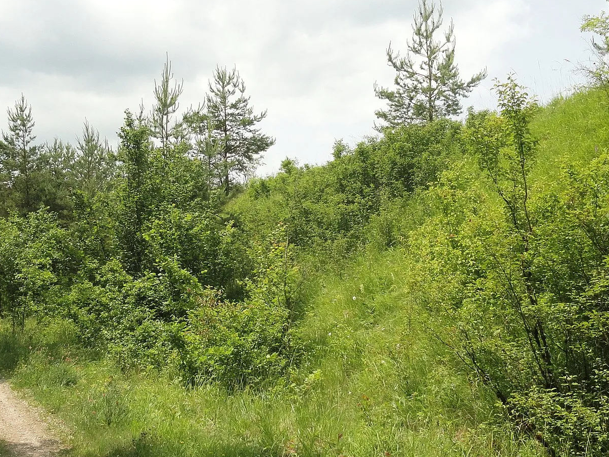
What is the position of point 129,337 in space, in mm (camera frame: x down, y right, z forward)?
(2932, -4712, 12660)

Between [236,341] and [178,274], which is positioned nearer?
[236,341]

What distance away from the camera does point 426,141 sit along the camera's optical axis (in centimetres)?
1909

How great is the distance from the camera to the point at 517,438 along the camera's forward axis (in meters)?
5.81

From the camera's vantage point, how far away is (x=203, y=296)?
12.6 metres

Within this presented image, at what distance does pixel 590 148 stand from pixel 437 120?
1097cm

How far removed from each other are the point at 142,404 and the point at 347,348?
4330 mm

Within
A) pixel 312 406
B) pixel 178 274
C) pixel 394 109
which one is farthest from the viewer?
pixel 394 109

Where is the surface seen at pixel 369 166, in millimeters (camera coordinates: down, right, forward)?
(-2531, 2649, 19854)

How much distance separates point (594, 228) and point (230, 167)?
27.2 m

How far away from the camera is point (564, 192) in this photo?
5888 millimetres

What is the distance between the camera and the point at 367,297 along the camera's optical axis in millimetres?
12546

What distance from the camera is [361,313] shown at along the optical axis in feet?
39.6

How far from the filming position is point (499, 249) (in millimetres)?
6057

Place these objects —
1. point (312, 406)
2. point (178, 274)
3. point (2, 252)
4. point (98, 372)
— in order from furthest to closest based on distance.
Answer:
point (2, 252) → point (178, 274) → point (98, 372) → point (312, 406)

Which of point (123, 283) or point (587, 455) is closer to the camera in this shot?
point (587, 455)

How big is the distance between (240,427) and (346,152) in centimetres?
1764

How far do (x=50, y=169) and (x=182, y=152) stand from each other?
21.7m

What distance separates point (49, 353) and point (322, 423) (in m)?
11.3

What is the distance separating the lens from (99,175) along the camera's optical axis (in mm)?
32998

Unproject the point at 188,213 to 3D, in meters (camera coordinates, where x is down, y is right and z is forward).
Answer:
(-0.53, -4.13, 16.85)

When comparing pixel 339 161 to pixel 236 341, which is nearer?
pixel 236 341

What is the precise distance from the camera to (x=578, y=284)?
5584 millimetres
